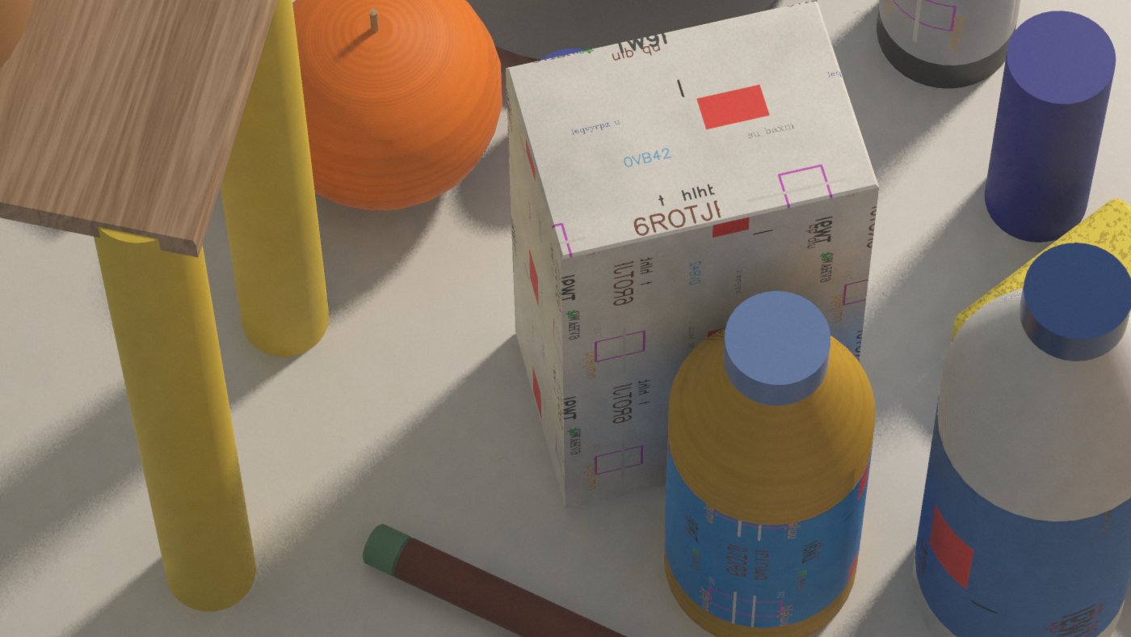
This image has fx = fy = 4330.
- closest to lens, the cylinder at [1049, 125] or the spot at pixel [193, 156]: The spot at pixel [193, 156]
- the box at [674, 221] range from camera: 1.22 meters
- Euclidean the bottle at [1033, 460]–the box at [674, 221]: 0.12 meters
